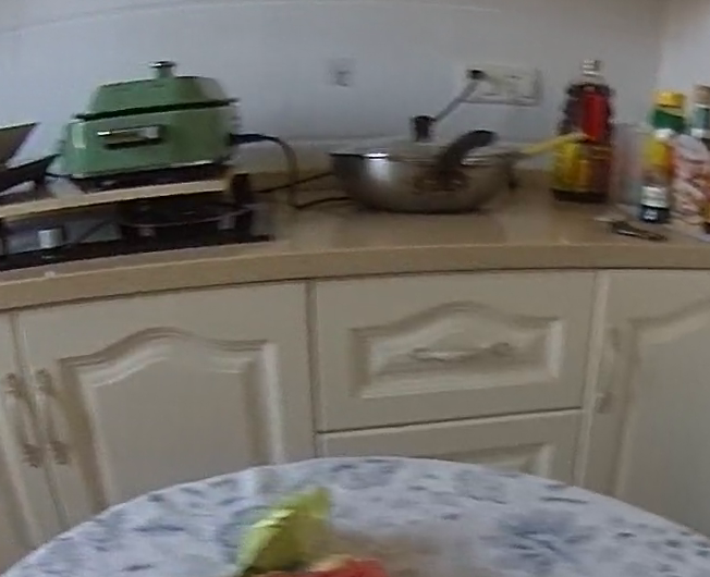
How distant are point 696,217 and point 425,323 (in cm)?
51.1

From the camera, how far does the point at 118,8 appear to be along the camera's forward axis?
4.083ft

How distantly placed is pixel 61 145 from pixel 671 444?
3.538 ft

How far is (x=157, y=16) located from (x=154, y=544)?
3.726 feet

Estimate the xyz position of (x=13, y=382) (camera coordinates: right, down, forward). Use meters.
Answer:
(-0.473, 0.105, 0.842)

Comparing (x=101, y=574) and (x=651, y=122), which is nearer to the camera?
(x=101, y=574)

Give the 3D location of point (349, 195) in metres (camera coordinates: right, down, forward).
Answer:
(-0.013, -0.157, 1.149)

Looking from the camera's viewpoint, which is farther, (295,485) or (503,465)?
(503,465)

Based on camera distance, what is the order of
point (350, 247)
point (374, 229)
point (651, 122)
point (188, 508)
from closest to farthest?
point (188, 508), point (350, 247), point (374, 229), point (651, 122)

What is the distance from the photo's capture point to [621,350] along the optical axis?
95.4 centimetres

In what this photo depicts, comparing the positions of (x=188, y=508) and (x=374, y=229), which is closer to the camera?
(x=188, y=508)

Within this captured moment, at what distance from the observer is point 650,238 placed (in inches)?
37.57

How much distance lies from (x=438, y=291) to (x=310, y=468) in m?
0.427

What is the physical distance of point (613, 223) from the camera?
104.4cm

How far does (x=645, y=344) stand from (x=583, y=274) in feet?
0.536

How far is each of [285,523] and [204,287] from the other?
1.693 feet

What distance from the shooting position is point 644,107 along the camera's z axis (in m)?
1.430

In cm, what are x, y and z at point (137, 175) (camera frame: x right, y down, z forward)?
(-31.1, -16.4, 92.3)

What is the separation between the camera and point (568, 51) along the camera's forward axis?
137.7 centimetres

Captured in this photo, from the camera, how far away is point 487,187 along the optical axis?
3.500 feet

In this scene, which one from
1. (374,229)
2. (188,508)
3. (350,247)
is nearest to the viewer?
(188,508)

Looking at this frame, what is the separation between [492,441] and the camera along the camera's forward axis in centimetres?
96.6

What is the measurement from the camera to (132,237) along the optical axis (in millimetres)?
985
